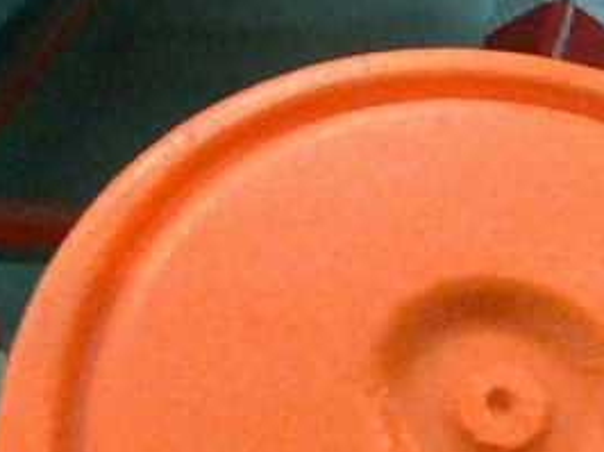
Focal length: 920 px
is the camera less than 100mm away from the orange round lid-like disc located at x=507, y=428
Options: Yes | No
Yes

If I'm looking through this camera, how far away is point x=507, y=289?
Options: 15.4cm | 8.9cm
8.9cm

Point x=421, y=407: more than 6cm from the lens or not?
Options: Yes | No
Yes

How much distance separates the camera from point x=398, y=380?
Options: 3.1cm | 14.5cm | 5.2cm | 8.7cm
8.7cm

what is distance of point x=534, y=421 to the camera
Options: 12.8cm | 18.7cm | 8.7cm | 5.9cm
8.7cm

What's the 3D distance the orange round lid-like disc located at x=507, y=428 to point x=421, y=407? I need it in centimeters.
0.8cm.

